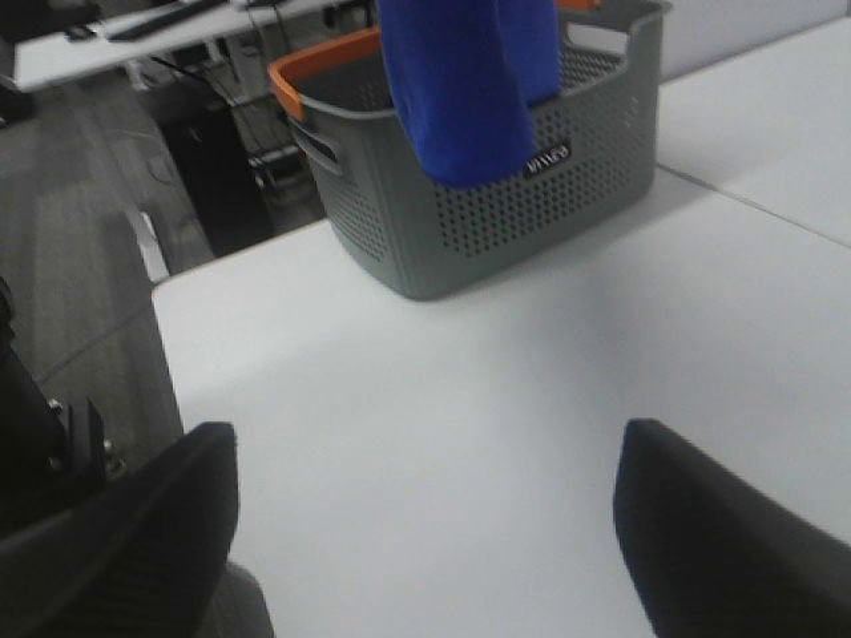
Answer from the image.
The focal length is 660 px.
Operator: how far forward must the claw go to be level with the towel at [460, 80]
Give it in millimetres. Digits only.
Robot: 256
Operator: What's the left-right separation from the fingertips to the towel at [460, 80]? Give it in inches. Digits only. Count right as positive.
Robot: 0.9
